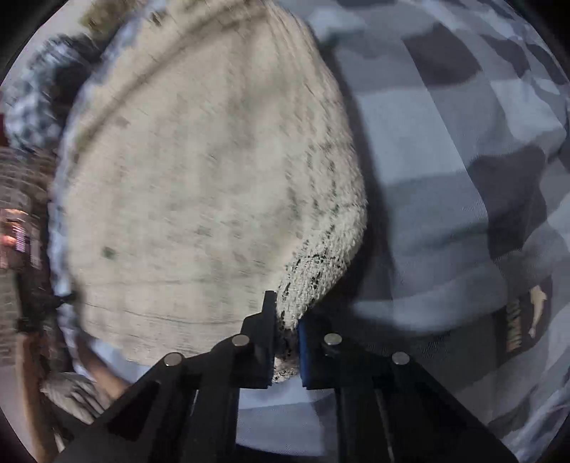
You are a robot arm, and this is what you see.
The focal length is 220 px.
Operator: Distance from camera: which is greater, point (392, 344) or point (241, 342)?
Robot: point (392, 344)
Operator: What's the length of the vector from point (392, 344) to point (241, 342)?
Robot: 4.8 inches
